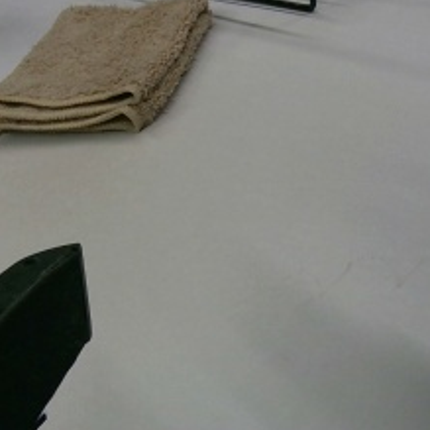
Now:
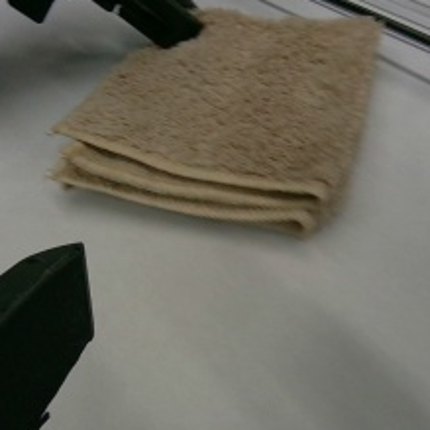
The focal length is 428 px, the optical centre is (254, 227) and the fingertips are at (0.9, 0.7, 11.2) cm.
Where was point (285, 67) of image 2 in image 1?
[139, 32]
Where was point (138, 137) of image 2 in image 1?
[32, 91]
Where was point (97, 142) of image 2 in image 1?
[4, 97]
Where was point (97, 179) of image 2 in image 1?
[5, 120]
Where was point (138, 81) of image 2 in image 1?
[39, 61]
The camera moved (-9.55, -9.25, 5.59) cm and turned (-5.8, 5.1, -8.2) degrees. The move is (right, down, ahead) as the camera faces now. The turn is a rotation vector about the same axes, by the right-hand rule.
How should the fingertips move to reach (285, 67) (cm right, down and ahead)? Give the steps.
In image 1: (139, 32)
Lens distortion: small
Corrected for the turn = (139, 32) rotated by (5.8, -5.1, 8.2) degrees = (124, -48)
Disparity in x = 124 - 285 = -161 px
Pixels from centre = 124 - 254 = -130 px
Depth = (focal length × move right - pixels from centre × move ahead) / disparity = (428 × (-9.55) - (-130) × 5.59) / (-161) = (-4087.4 - (-726.7)) / (-161) = -3360.7 / (-161) = 20.9 cm
Right of the camera = (x - centre x) × depth / focal length = (285 - 254) × 20.9 / 428 = 1.5 cm
Down from the camera = (y - centre y) × depth / focal length = (67 - 227) × 20.9 / 428 = -7.8 cm
Offset = (right, down, depth) - fingertips = (1.5, -7.8, 20.9) - (0.9, 0.7, 11.2) = (0.6, -8.5, 9.7) cm
Between the fingers? no
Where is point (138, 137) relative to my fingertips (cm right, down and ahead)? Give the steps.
In image 1: (32, 91)
Lens distortion: small
Corrected for the turn = (32, 91) rotated by (5.8, -5.1, 8.2) degrees = (-2, -4)
Disparity in y = -4 - 137 = -141 px
Pixels from centre = -4 - 227 = -231 px
Depth = (focal length × move down - pixels from centre × move ahead) / disparity = (428 × (-9.25) - (-231) × 5.59) / (-141) = (-3959 - (-1291.29)) / (-141) = -2667.71 / (-141) = 18.9 cm
Right of the camera = (x - centre x) × depth / focal length = (138 - 254) × 18.9 / 428 = -5.1 cm
Down from the camera = (y - centre y) × depth / focal length = (137 - 227) × 18.9 / 428 = -4.0 cm
Offset = (right, down, depth) - fingertips = (-5.1, -4.0, 18.9) - (0.9, 0.7, 11.2) = (-6.0, -4.7, 7.7) cm
Between the fingers? no
